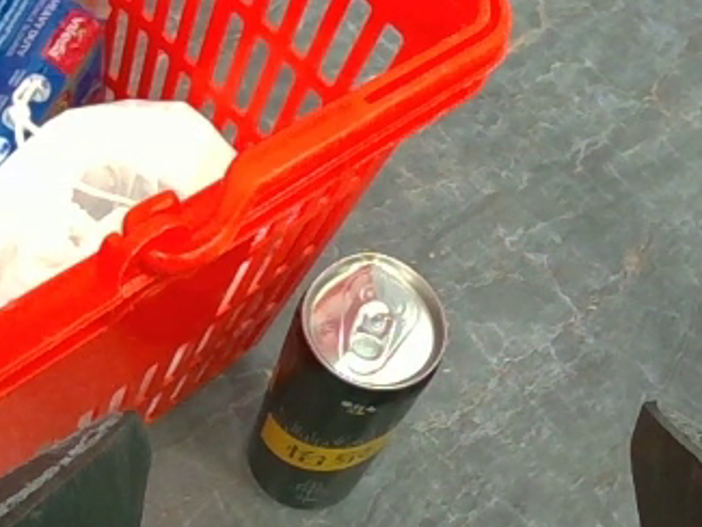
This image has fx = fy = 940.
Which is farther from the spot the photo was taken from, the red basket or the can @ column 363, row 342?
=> red basket
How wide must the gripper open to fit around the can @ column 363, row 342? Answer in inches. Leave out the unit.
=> 2.0
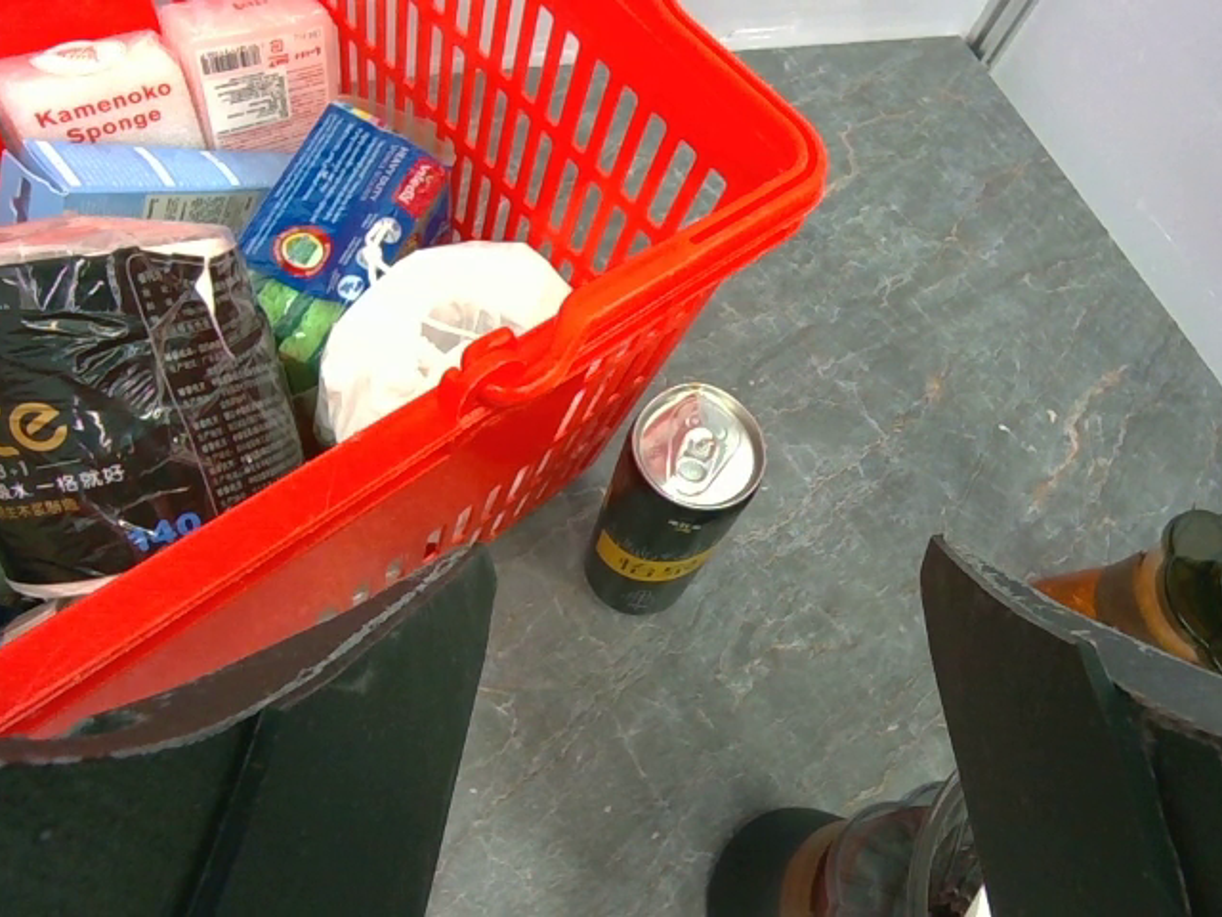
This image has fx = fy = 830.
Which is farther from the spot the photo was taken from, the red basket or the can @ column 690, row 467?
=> can
